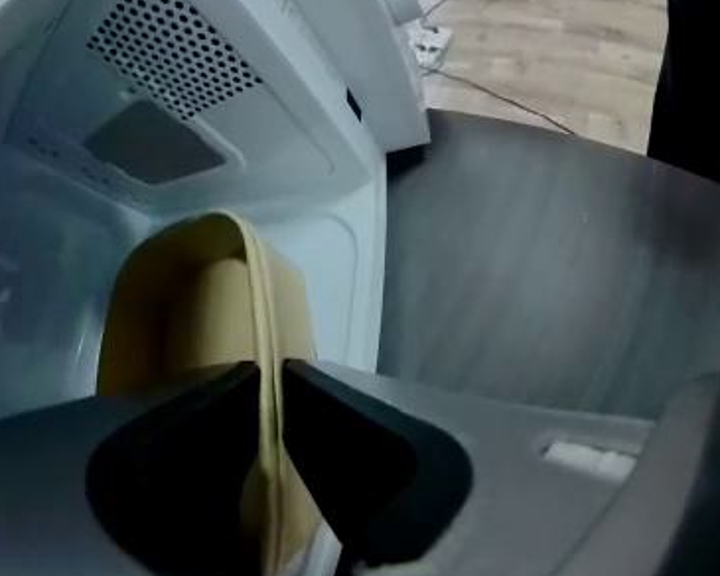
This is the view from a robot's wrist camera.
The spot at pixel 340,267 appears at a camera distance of 19.2 cm.
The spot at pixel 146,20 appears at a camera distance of 6.0 cm.
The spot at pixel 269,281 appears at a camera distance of 12.4 cm.
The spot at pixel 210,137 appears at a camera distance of 13.3 cm.
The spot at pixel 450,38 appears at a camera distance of 107.5 cm.
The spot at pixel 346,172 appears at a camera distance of 17.0 cm.
